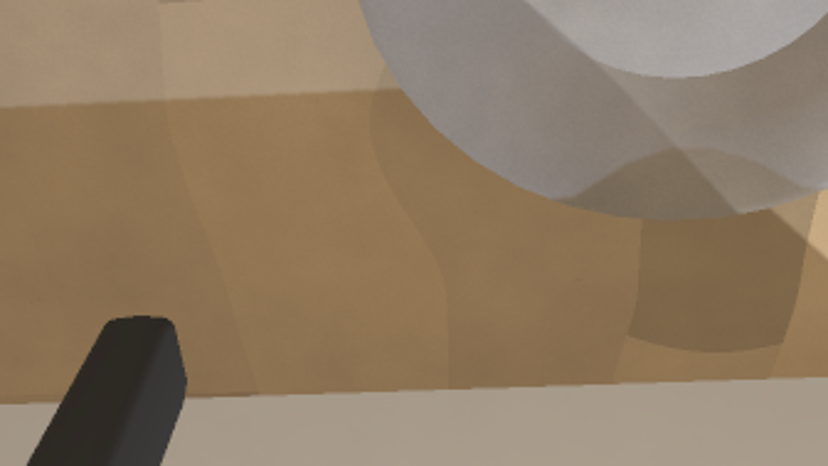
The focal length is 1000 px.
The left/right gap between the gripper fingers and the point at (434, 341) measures 4 centimetres left.
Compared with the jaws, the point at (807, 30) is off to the right.
